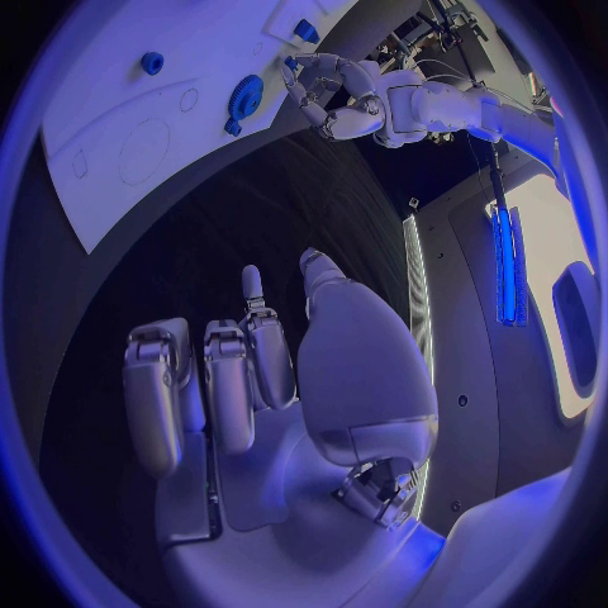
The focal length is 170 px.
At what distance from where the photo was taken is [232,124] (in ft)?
0.64

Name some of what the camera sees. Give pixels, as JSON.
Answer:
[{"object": "board", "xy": [114, 115]}]
